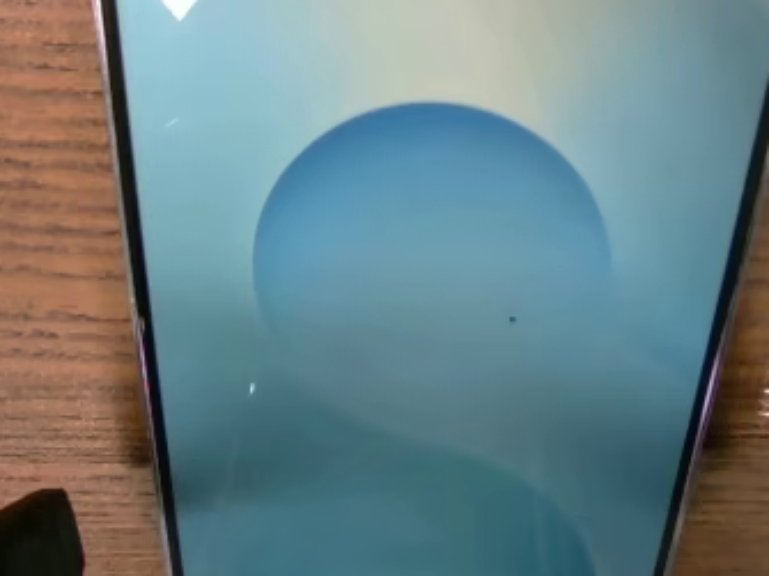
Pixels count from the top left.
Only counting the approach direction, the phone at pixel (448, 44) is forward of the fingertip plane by 0.01m.
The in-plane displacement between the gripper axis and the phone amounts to 0.00m to the right and 0.06m up.
